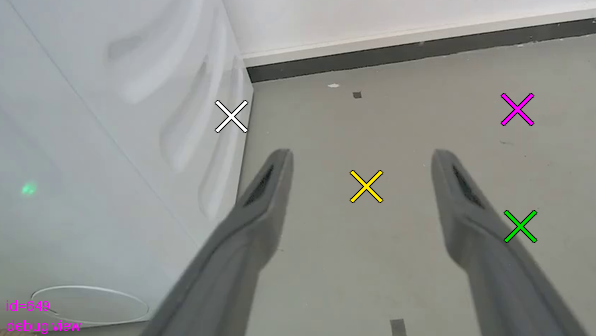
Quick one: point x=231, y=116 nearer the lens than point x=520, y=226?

no

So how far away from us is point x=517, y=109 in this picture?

587 millimeters

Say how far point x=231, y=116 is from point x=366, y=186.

257 millimeters

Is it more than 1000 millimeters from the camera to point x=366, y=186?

no

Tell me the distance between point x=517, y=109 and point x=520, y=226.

252 millimeters

